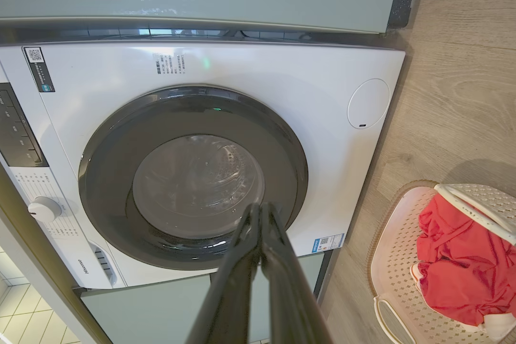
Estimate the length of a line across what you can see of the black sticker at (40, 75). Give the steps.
Actual span ≈ 7.1 cm
Edges: (31, 47), (46, 92)
Span in pixels = √((46 - 31)² + (92 - 47)²) = 47 px
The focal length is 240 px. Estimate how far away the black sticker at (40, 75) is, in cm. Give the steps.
Distance from the camera = focal length · actual span / span in pixels = 240 · 7.1 / 47 = 36.3 cm
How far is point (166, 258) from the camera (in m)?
0.605
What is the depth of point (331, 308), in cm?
100.4
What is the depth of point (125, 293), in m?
0.679
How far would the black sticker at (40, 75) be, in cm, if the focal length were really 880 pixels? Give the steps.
Distance from the camera = focal length · actual span / span in pixels = 880 · 7.1 / 47 = 132.9 cm
